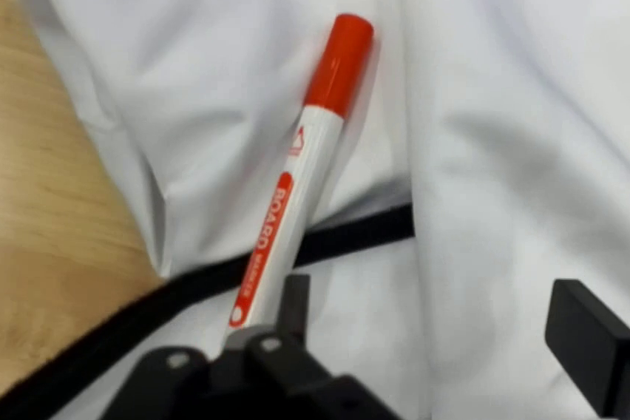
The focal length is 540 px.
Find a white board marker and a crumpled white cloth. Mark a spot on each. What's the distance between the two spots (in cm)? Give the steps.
White board marker: at (290, 195), depth: about 20.5 cm
Crumpled white cloth: at (490, 166), depth: about 19.4 cm
Difference in the image plane: about 7.3 cm
Depth difference = 20.5 - 19.4 = 1.1 cm
Distance = sqrt(difference in the image plane^2 + depth difference^2) = sqrt(7.3^2 + 1.1^2) = 7.4 cm
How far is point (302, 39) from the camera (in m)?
0.206
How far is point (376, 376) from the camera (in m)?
0.219
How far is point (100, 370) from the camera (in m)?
0.203
